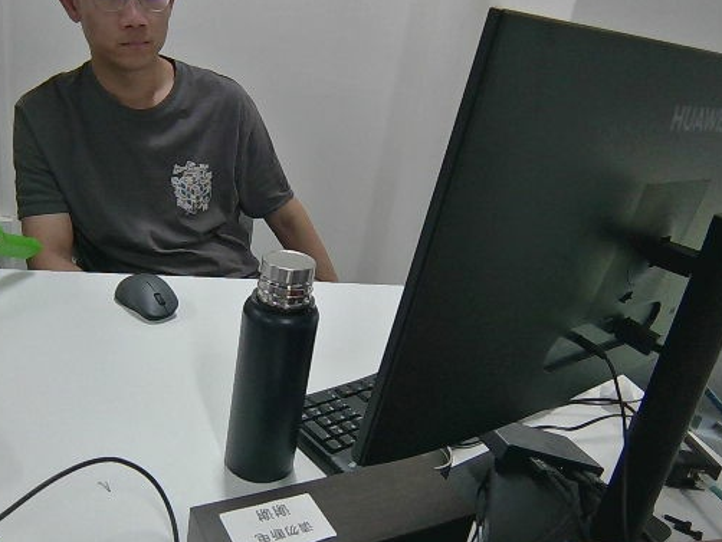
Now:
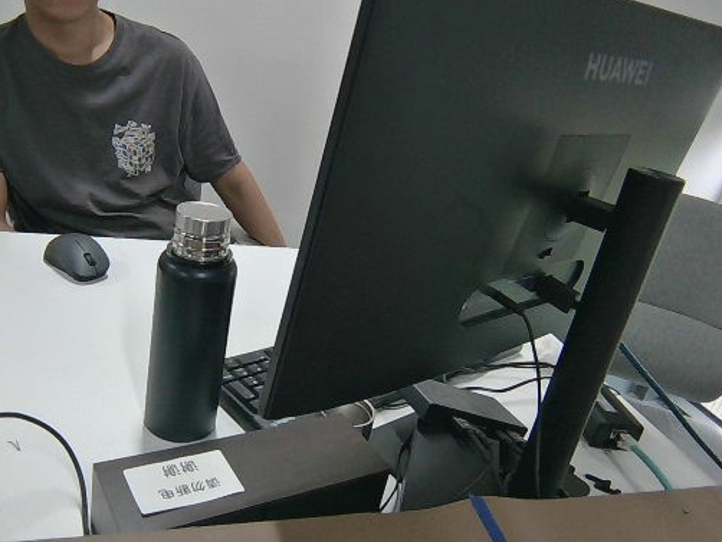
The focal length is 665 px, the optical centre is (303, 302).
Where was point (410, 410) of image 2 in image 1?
[484, 449]
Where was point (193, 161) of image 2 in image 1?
[248, 198]
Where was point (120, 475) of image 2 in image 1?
[216, 519]
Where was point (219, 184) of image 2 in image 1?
[272, 219]
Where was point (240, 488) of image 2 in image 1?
[332, 532]
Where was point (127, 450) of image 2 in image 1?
[212, 491]
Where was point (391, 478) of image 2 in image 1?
[474, 521]
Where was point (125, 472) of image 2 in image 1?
[221, 516]
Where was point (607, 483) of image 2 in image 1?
[688, 525]
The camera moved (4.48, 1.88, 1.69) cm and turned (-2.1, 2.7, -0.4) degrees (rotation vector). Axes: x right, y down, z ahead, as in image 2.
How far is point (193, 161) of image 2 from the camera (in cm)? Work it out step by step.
Match in image 1: (248, 198)
Lens distortion: small
With the camera's turn undone = (248, 198) rotated by (2.1, -2.7, 0.4) degrees = (217, 172)
Shift in x = 217 - 193 = 24 px
Pixels from centre = 217 - 303 = -86 px
Depth = (focal length * move right - pixels from centre * move ahead) / shift = (665 * 4.48 - (-86) * 1.69) / 24 = (2979.2 - (-145.34)) / 24 = 3124.54 / 24 = 130.2 cm
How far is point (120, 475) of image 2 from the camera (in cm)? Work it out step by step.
Match in image 1: (216, 519)
Lens distortion: small
With the camera's turn undone = (216, 519) rotated by (2.1, -2.7, 0.4) degrees = (184, 493)
Shift in x = 184 - 120 = 64 px
Pixels from centre = 184 - 303 = -119 px
Depth = (focal length * move right - pixels from centre * move ahead) / shift = (665 * 4.48 - (-119) * 1.69) / 64 = (2979.2 - (-201.11)) / 64 = 3180.31 / 64 = 49.7 cm
